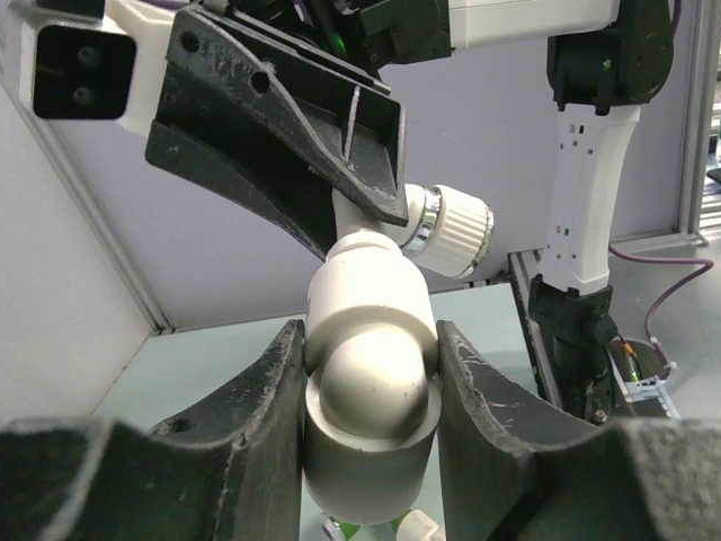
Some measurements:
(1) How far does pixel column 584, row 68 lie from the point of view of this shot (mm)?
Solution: I'd estimate 421 millimeters.
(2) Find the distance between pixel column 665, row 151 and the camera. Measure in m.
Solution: Maybe 0.751 meters.
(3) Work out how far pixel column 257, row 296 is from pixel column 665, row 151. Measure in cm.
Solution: Looks like 78.1 centimeters.
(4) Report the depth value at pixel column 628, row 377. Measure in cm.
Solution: The camera is 57.0 centimeters from pixel column 628, row 377.
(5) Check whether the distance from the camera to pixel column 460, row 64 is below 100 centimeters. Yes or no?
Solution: Yes.
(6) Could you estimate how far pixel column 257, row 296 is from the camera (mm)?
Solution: It's 997 millimeters away.
